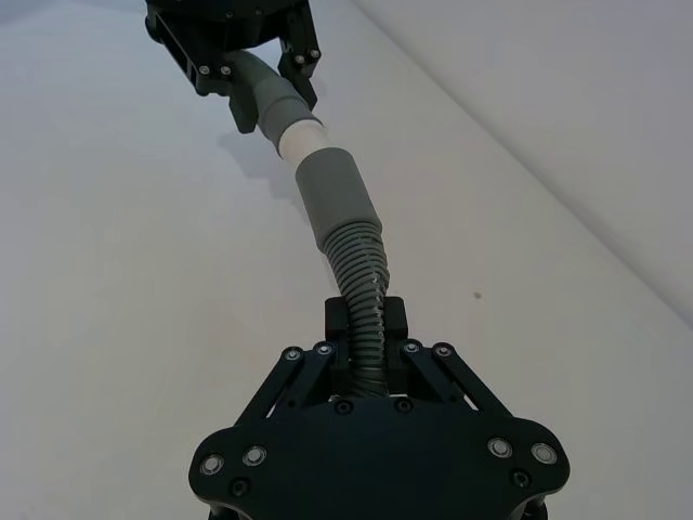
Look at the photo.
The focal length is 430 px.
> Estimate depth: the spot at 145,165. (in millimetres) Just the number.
347
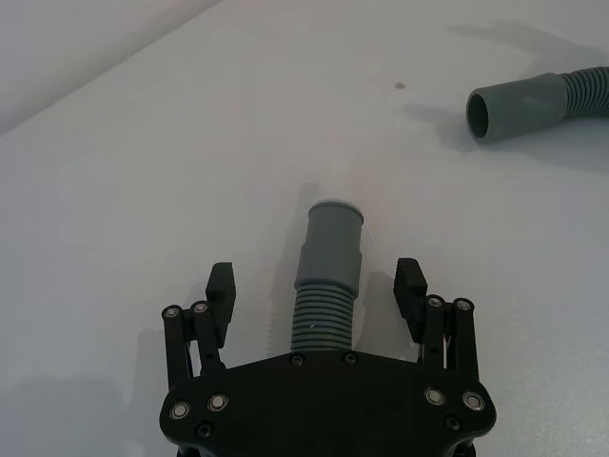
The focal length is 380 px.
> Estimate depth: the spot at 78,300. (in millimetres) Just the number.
179
